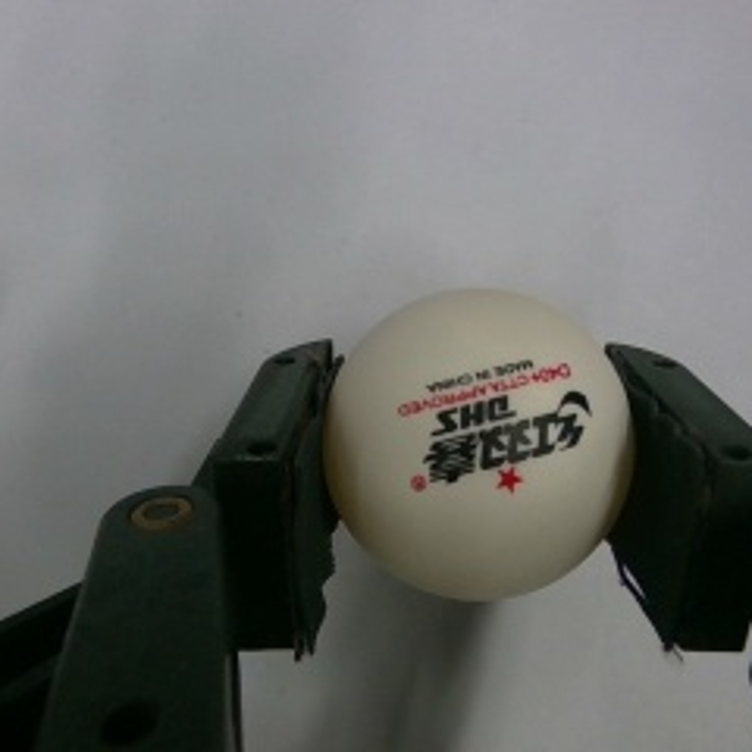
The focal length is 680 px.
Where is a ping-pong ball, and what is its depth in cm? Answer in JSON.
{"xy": [480, 449], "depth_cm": 6.2}
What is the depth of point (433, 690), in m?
0.120
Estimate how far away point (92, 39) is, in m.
0.131
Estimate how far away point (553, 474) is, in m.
0.063
